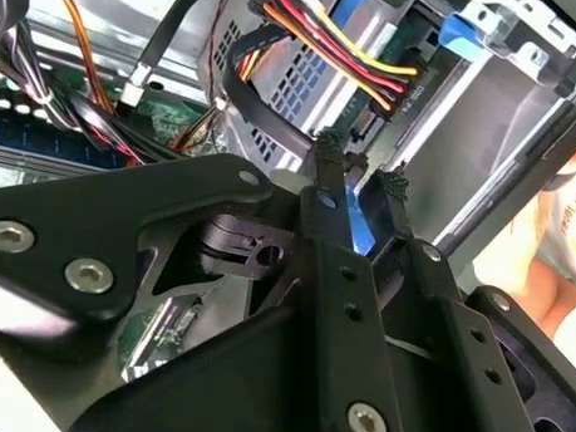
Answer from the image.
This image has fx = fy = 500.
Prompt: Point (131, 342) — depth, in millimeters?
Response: The depth is 352 mm.

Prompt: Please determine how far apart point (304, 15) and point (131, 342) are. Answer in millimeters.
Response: Estimated: 270 mm.

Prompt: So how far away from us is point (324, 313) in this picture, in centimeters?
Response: 7.8 cm.

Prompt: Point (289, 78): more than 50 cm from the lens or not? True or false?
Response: false

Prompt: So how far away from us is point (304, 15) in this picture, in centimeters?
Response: Point (304, 15) sits about 16.1 cm away.

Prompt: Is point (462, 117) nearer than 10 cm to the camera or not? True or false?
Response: false

